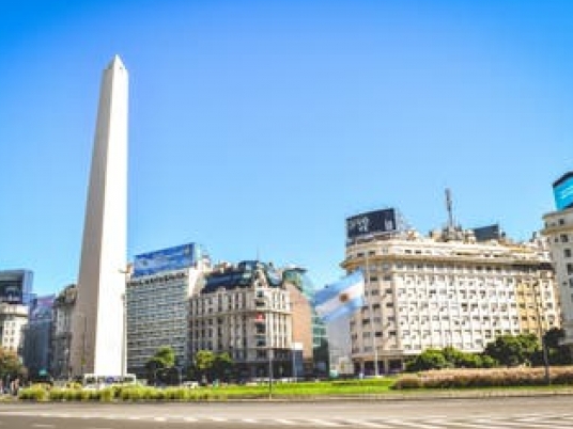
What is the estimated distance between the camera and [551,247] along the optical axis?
74408 millimetres

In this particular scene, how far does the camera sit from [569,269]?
7243 centimetres

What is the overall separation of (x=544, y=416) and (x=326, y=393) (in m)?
19.0

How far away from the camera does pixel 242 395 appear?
117 feet

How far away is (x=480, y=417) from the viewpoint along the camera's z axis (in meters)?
15.4

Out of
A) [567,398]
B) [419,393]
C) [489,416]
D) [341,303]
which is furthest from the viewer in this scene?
[341,303]

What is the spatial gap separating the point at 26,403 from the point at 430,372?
26.4 m

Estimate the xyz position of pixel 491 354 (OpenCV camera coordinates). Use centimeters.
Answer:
(2734, 1878, 7660)

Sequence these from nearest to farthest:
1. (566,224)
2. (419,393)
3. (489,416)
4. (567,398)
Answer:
1. (489,416)
2. (567,398)
3. (419,393)
4. (566,224)

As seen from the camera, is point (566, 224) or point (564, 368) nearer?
point (564, 368)

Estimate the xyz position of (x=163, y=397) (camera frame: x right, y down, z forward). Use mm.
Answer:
(-7765, 11517, 35860)

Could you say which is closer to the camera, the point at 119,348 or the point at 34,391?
the point at 34,391

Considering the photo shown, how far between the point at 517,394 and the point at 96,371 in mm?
37970

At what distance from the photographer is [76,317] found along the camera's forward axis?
175 ft

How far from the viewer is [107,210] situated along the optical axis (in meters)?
53.7

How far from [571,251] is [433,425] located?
66.7m

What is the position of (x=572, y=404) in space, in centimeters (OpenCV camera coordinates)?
(921, 615, 1850)

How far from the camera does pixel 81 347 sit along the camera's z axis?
5212 cm

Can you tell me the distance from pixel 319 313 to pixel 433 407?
19.0 metres

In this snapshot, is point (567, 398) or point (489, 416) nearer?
point (489, 416)

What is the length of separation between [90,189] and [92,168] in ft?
7.54

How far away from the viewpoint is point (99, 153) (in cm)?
5624

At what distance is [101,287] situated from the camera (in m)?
51.6
